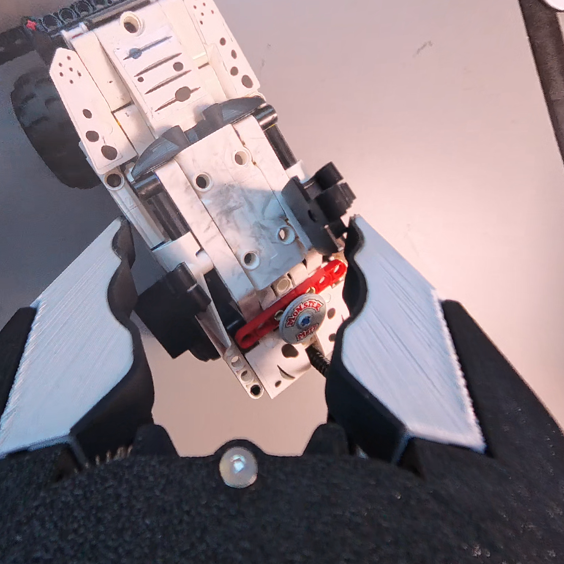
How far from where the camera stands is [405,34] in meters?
0.233

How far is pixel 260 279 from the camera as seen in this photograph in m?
0.125

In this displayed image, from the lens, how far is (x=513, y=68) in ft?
0.863

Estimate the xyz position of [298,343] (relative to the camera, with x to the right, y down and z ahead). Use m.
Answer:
(0.004, 0.022, 0.133)

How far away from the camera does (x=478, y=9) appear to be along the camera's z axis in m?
0.246

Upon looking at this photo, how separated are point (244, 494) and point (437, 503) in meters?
0.027

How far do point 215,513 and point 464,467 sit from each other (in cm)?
4.1

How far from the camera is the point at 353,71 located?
0.744 feet

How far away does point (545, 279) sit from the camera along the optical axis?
307mm

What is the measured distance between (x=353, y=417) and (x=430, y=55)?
267 mm

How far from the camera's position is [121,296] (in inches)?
3.60

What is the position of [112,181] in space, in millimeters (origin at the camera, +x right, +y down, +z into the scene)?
(-62, -37, 113)

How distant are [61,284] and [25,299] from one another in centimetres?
14.1

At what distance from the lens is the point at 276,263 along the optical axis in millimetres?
126

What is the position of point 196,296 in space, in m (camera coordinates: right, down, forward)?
(-0.030, 0.004, 0.113)

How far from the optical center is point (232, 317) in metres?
0.127
